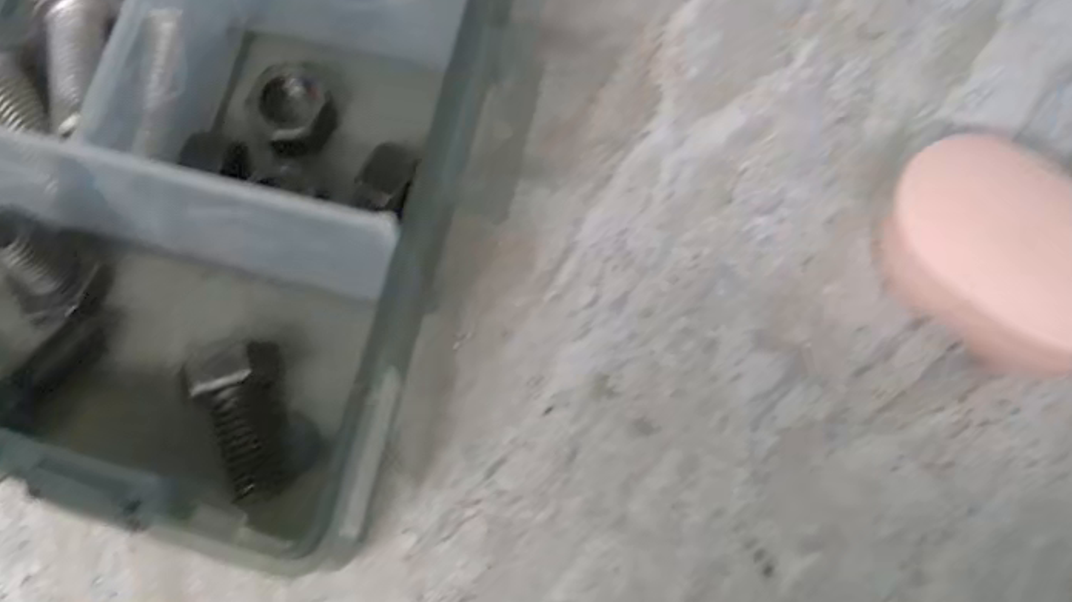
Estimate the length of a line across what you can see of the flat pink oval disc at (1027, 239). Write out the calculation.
Physical size ≈ 4.5 cm
Opposite edges: (960, 340), (1071, 174)
Apparent size = √((1071 - 960)² + (340 - 174)²) = 200 px
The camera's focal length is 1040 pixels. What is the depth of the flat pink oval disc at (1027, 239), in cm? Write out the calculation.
Depth = focal length × physical size / apparent size = 1040 × 4.5 / 200 = 23.4 cm
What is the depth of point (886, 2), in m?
0.292
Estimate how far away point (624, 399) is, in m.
0.256
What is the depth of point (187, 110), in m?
0.265
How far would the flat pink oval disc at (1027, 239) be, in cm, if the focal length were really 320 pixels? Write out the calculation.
Depth = focal length × physical size / apparent size = 320 × 4.5 / 200 = 7.2 cm
